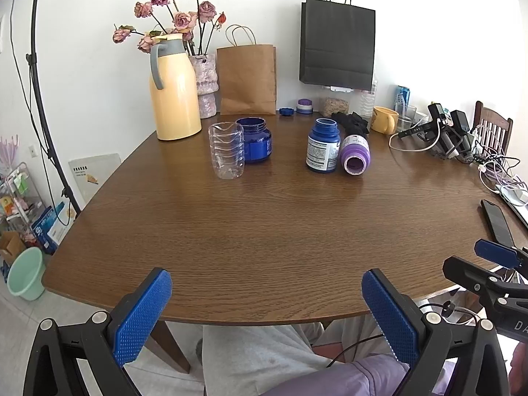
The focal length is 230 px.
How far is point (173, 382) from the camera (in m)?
0.663
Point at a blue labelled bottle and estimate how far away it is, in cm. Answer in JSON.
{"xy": [322, 145], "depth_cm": 40.1}
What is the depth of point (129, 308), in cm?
7.0
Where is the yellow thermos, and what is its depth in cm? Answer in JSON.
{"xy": [174, 88], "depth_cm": 50.8}
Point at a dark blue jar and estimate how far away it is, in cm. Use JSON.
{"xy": [254, 140], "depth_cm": 43.2}
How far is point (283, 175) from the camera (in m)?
0.428
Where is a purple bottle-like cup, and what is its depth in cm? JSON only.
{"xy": [355, 152], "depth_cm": 39.9}
